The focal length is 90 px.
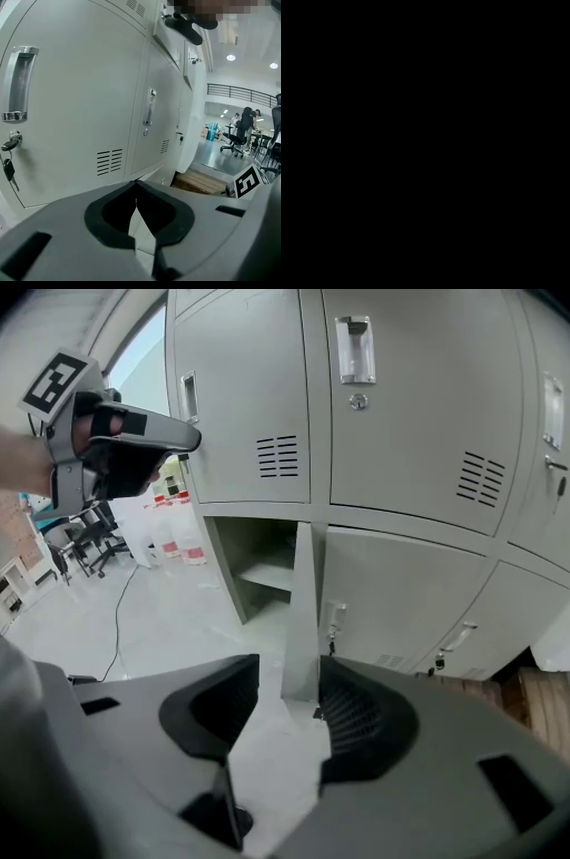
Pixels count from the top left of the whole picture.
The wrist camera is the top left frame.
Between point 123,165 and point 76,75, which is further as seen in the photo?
point 123,165

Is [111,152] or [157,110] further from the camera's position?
[157,110]

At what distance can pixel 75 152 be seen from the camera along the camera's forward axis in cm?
13.7

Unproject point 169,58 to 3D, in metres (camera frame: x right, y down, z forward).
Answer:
(0.120, -0.315, 0.268)

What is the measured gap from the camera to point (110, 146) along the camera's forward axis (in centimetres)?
19.4

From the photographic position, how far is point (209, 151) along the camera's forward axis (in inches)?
61.36

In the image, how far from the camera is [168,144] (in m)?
0.448

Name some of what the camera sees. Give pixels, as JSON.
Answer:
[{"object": "key", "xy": [9, 168]}]

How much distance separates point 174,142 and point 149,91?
0.361 metres

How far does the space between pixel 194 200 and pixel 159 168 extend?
1.294 feet

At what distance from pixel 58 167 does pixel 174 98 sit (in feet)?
1.483

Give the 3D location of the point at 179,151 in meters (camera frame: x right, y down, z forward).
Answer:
(0.286, 0.083, 0.650)

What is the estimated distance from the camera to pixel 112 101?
165 mm

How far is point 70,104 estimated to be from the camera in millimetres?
110

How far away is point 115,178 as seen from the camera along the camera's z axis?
23.5 centimetres

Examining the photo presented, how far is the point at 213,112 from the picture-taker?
15.103 feet

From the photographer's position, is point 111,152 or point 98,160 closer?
point 98,160

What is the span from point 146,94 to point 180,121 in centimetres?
34.1
